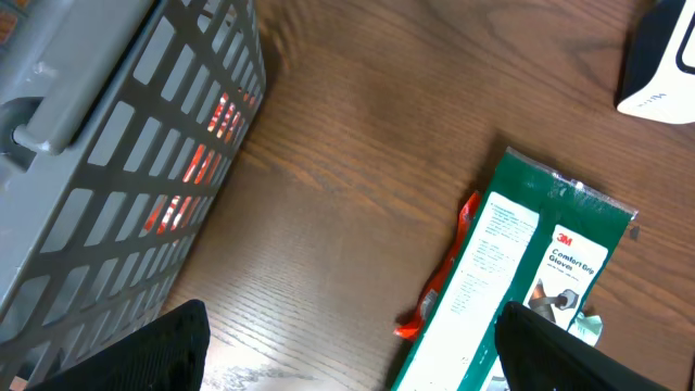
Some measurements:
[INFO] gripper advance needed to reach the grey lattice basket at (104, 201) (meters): 0.062
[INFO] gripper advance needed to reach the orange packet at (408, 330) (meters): 0.192
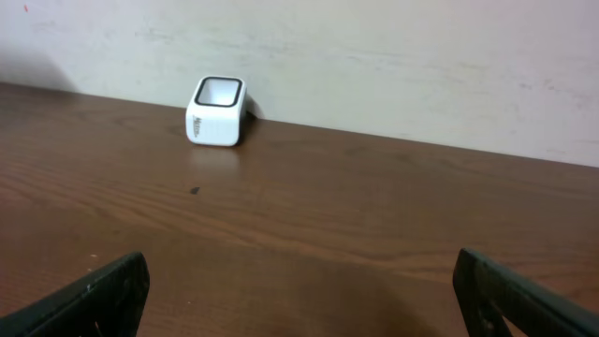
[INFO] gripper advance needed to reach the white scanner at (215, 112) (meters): 0.404
